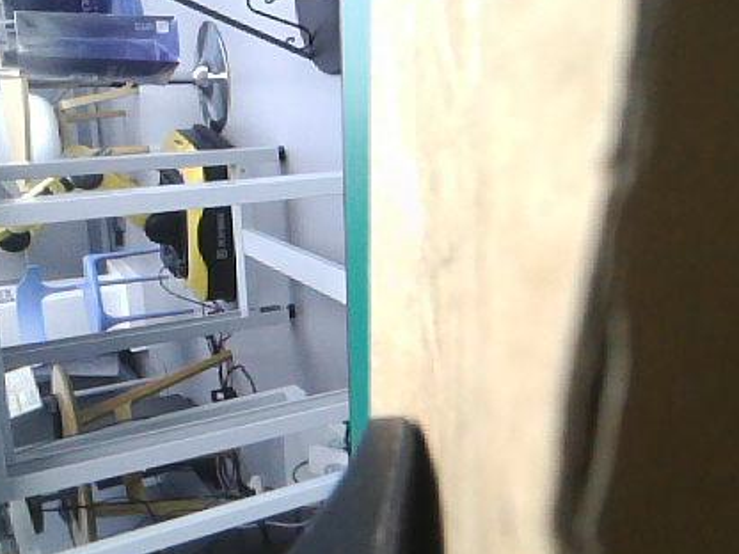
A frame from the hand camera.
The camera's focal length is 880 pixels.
Camera-to-pixel [166, 167] range?
Answer: 11.2 feet
Tell me which of pixel [61, 64] and pixel [221, 313] sits nearer to the lens.
Answer: pixel [61, 64]
Who is nearer to the camera, pixel [86, 70] or pixel [288, 240]?
Answer: pixel [86, 70]
dist pixel [276, 29] to pixel [86, 70]?
Answer: 2.7 feet
